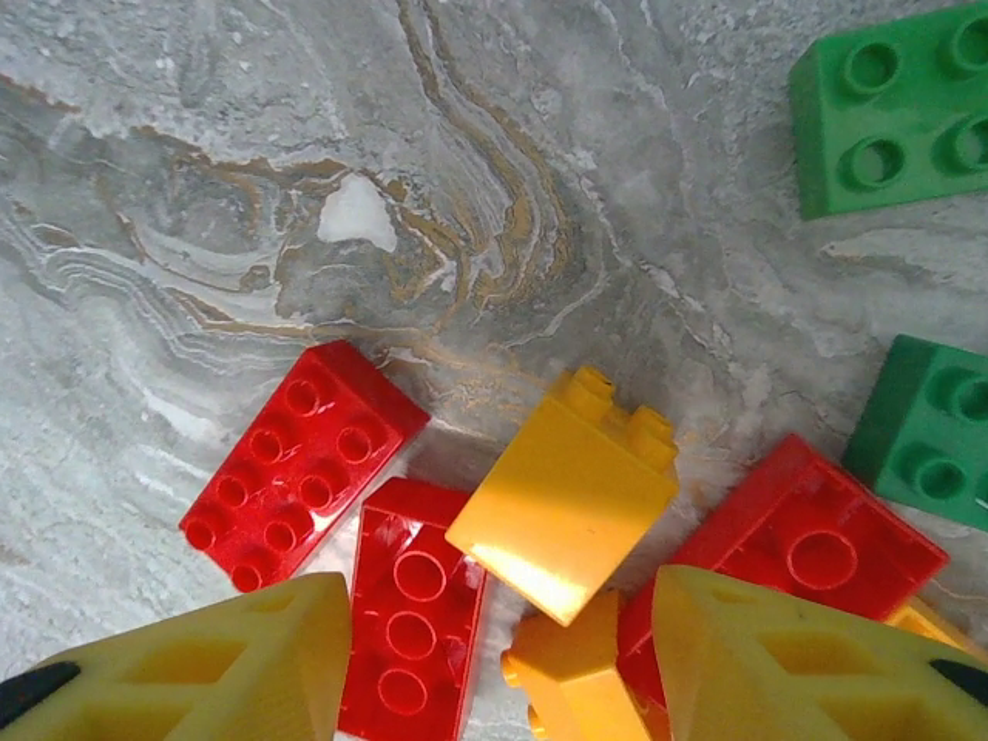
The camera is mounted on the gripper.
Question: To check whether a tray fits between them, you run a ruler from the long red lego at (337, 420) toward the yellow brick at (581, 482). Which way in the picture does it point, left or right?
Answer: right

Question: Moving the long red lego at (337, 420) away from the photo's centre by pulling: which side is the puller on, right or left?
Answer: left

